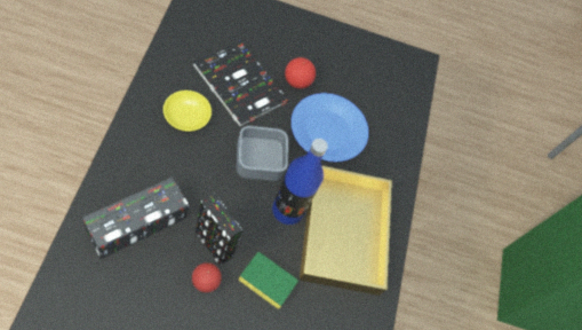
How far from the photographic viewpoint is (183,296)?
4.152 feet

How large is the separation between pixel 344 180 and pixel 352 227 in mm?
119

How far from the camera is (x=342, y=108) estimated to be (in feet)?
5.15

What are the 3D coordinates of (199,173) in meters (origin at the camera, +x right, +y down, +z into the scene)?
(-0.215, 0.020, 1.409)

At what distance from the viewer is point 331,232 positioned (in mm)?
1405

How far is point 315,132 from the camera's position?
1.53 metres

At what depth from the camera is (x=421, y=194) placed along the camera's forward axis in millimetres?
2254

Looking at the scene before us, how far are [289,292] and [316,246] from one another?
0.455ft

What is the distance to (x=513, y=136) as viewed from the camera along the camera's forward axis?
8.122ft

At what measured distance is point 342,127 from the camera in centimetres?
155.0

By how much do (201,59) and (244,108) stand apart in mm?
178

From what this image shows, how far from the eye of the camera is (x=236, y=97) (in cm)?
151.5

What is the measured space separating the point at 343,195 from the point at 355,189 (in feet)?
0.11

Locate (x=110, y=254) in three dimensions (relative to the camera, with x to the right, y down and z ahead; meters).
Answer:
(-0.385, 0.191, 1.273)
